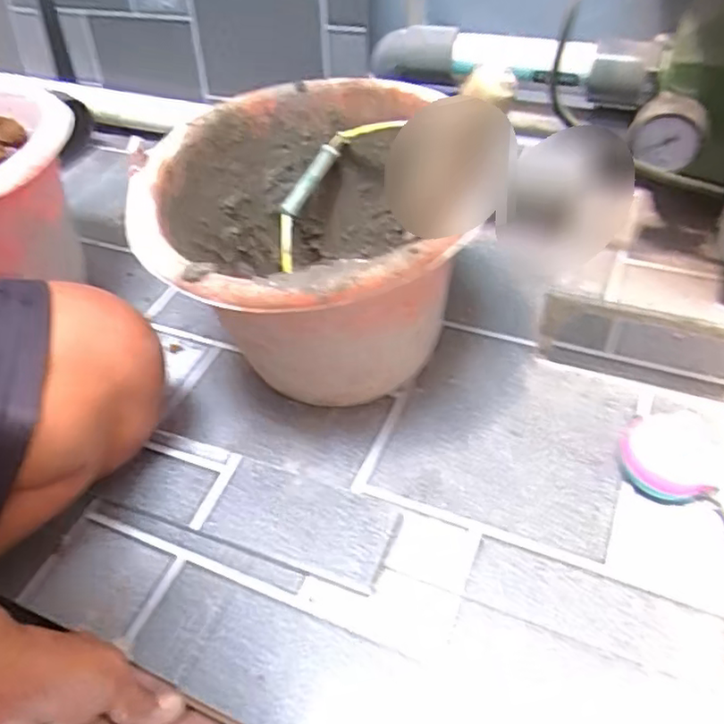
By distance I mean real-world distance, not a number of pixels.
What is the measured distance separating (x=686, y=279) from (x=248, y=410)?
0.398m

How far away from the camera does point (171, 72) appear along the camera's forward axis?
0.972m

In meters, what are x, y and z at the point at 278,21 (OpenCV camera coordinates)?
(-0.129, -0.529, 0.966)

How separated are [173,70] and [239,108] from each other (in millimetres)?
497

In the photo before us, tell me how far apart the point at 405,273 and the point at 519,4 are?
1.927 feet

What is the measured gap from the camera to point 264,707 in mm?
406

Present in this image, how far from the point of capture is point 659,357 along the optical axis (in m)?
0.523

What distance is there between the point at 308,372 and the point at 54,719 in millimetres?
291

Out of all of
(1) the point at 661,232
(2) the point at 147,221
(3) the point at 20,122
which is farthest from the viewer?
(3) the point at 20,122

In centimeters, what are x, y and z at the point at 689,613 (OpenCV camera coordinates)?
(22.3, 17.1, 41.5)

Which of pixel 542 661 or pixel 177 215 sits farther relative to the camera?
pixel 177 215

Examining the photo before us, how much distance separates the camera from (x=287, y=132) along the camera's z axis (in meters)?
0.591

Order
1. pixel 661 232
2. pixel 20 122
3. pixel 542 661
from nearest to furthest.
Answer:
pixel 542 661
pixel 661 232
pixel 20 122

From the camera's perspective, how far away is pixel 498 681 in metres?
0.404

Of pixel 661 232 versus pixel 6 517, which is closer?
pixel 6 517

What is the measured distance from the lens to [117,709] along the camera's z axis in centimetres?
39.5

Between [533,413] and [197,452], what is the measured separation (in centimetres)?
29.3

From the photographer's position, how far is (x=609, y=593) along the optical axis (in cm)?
43.1

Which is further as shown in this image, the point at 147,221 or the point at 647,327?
the point at 647,327

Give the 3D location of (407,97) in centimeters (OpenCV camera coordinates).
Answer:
(4.1, -24.0, 56.2)

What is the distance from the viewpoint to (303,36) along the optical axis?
989 millimetres

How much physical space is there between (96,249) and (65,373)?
0.395 m

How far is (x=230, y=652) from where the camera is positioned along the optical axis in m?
0.430
